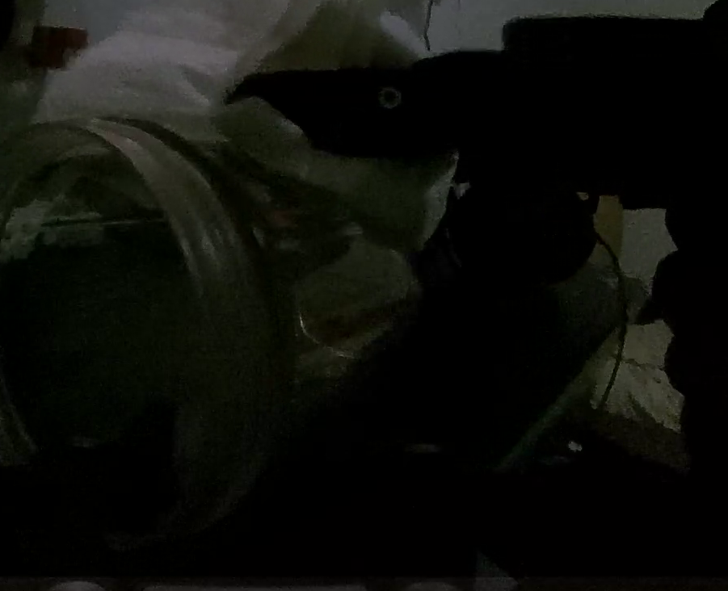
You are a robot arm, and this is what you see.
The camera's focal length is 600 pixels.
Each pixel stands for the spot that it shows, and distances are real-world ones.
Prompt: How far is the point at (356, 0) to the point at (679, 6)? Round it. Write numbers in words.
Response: Two hundred forty-six centimetres.

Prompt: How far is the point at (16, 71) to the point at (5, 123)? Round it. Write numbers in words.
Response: Six centimetres.

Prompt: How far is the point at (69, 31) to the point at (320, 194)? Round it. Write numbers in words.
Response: Fifty-four centimetres.

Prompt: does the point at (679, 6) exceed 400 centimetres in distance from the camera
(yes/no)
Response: No.

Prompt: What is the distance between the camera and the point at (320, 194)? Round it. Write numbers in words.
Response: Fourteen centimetres.

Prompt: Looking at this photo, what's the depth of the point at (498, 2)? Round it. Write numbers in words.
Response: One hundred forty centimetres.

